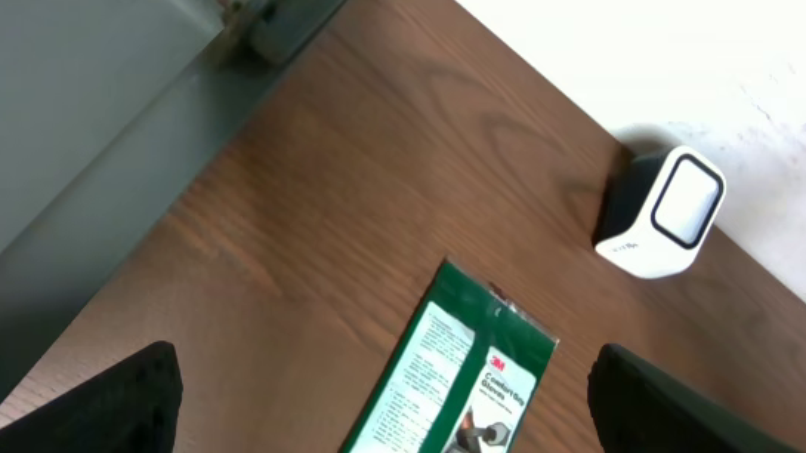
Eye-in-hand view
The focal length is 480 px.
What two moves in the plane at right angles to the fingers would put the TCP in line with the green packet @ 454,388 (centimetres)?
6 right / 25 down

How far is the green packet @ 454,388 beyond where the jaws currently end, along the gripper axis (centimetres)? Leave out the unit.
22

